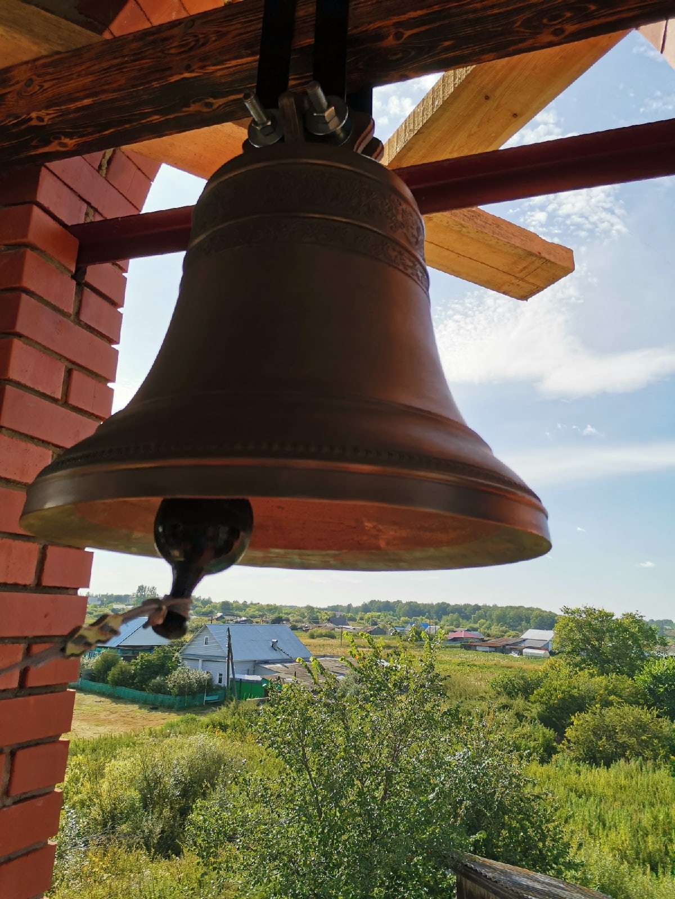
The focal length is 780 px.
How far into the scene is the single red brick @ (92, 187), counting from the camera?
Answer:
Its depth is about 45.9in.
